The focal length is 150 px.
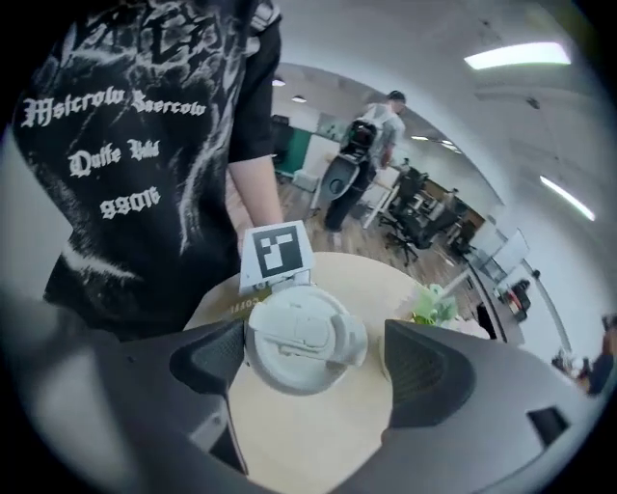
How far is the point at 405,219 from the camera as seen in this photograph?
2026 millimetres

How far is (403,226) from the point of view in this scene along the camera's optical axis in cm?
204.9

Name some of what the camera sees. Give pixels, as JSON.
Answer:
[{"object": "white lid", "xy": [301, 339]}]

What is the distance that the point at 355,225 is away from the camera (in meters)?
2.32

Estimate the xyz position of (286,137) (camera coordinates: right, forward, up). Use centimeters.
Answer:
(-51.1, 249.8, 227.4)

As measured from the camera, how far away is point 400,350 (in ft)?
0.19

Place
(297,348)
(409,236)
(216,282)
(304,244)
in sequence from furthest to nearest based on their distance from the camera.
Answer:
(409,236) > (216,282) > (304,244) > (297,348)

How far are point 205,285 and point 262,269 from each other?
0.623 feet

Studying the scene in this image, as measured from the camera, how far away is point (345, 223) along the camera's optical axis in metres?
2.26

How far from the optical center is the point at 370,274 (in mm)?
451

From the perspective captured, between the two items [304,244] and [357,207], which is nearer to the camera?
[304,244]

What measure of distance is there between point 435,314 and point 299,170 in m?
3.18

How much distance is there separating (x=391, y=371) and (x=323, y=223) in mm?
2055

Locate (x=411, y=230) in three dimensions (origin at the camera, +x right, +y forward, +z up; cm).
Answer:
(142.6, 184.9, 28.2)

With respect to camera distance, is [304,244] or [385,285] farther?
[385,285]

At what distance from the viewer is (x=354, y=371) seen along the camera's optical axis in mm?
237

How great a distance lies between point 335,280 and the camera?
391mm

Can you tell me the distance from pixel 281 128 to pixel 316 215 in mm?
2050
